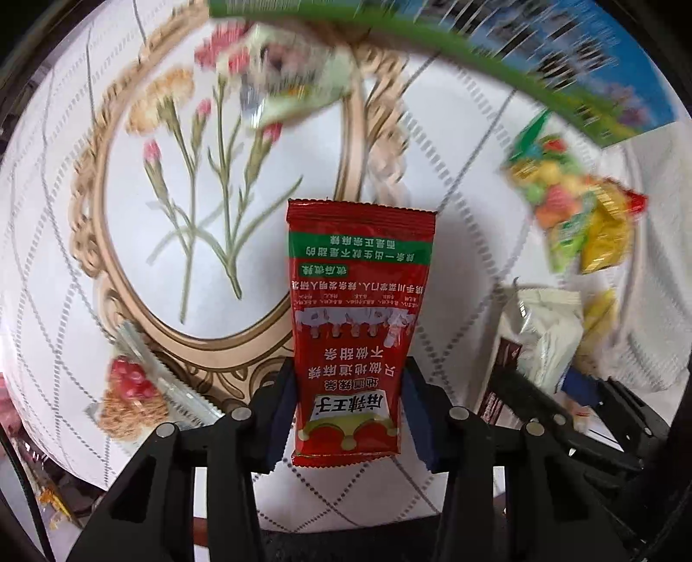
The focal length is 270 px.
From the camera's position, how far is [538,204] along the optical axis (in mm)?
134

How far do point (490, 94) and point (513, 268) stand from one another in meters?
0.120

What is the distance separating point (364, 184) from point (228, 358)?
11.5 centimetres

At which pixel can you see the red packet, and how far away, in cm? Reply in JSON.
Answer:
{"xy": [357, 320], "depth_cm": 10.1}

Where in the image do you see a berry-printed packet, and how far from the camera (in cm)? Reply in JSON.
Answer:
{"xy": [134, 394], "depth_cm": 11.2}

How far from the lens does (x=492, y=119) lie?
0.410 feet

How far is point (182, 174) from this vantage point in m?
0.110

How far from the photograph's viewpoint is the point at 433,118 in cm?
12.2

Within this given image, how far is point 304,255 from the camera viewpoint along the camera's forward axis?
9.0 cm

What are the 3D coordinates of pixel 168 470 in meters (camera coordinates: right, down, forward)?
(-0.051, 0.049, 0.049)

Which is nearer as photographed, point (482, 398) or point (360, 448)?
point (360, 448)

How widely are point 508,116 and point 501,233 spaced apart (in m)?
0.087

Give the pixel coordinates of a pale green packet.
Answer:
(299, 82)

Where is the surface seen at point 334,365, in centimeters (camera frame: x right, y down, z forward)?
(-0.6, 2.8, 10.3)

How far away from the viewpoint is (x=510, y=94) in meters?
0.122

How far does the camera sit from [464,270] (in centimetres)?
13.6

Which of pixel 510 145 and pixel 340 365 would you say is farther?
pixel 510 145

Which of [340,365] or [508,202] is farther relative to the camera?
[508,202]

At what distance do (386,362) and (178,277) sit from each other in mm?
111

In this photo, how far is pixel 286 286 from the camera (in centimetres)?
12.9
